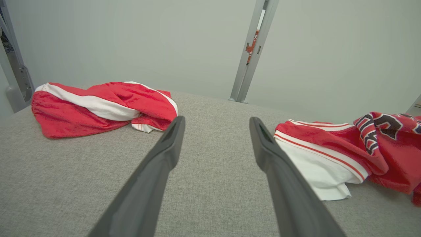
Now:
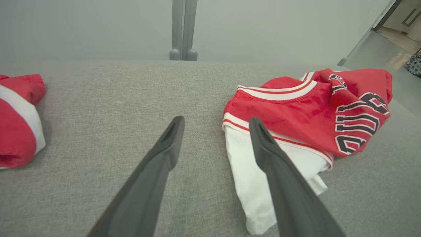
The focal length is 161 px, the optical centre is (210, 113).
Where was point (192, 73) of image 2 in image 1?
[253, 110]
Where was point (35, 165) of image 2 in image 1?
hidden
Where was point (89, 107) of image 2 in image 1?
[195, 114]
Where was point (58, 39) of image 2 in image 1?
[156, 80]
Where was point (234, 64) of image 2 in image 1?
[283, 111]
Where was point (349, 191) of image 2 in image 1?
[379, 204]
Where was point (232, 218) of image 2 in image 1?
hidden
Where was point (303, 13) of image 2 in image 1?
[342, 84]
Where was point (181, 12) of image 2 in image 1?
[242, 74]
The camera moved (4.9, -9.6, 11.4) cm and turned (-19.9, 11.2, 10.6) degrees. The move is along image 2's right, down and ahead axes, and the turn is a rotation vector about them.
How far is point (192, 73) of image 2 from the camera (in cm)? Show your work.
In image 1: (253, 110)
Lens distortion: small
Without the rotation = (253, 110) rotated by (19.9, -11.2, -10.6) degrees = (216, 47)
Disparity in y = 47 - 73 = -26 px
Pixels from centre = 47 - 113 = -66 px
Depth = (focal length * move down - pixels from centre * move ahead) / disparity = (161 * (-9.6) - (-66) * 11.4) / (-26) = (-1545.6 - (-752.4)) / (-26) = -793.2 / (-26) = 30.5 cm
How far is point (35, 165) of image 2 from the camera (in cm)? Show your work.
In image 1: hidden, so can't triangulate
Depth by eye: about 14.9 cm
